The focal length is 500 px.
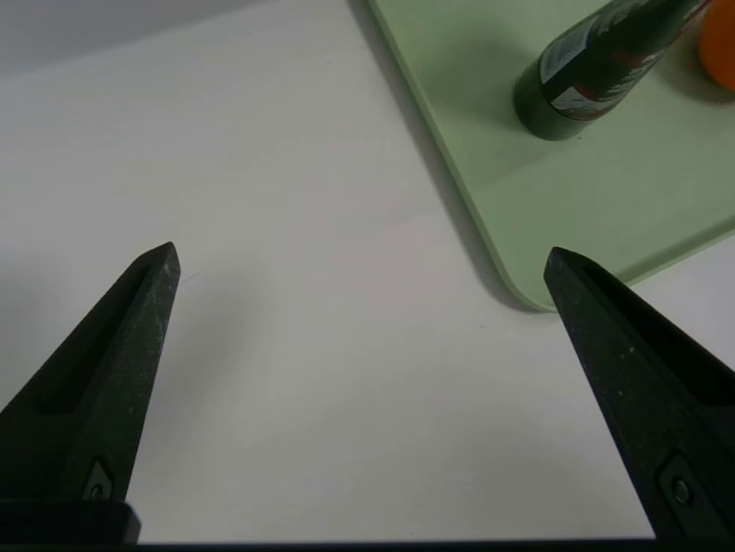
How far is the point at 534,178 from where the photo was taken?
288 millimetres

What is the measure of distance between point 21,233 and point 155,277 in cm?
17.2

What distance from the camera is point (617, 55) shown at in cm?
22.3

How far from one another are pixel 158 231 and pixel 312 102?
0.108m

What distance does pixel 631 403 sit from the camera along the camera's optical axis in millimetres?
93

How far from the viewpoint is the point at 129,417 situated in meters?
0.085

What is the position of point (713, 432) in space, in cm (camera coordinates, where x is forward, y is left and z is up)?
(7.5, -5.0, -2.3)

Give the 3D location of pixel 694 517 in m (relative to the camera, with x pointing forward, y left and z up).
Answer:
(0.079, -0.050, -0.037)

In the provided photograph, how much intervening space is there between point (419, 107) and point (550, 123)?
7.1cm

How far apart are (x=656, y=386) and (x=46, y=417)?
0.097 metres

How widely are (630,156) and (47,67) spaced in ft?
1.078

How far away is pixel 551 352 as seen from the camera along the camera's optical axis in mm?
272

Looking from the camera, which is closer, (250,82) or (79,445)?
(79,445)

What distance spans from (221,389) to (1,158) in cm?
15.7

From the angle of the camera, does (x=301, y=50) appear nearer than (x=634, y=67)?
No

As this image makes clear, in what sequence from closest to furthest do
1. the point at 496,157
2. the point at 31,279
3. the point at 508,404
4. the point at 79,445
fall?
the point at 79,445, the point at 31,279, the point at 508,404, the point at 496,157

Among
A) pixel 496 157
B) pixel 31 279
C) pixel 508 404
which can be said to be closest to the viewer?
pixel 31 279

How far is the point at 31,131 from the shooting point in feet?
0.760

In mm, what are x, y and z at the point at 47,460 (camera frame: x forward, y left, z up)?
(62, 43, -25)

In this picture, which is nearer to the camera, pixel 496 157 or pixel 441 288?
pixel 441 288

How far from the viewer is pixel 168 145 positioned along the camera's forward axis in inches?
9.70

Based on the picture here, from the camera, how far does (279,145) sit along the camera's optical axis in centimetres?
26.0

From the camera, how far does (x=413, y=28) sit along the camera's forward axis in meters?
0.290
